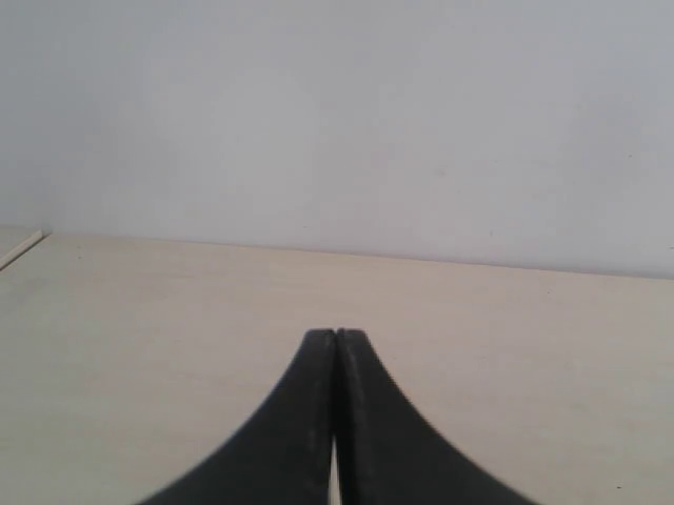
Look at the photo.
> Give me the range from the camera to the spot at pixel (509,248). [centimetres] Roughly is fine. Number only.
72
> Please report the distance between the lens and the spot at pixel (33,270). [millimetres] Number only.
623
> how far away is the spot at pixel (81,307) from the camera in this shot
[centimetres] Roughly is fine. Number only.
55
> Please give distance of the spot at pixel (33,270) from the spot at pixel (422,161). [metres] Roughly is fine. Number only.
0.49
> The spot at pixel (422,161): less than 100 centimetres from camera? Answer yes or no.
Yes.
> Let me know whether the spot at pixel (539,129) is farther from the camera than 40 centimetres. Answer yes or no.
Yes.
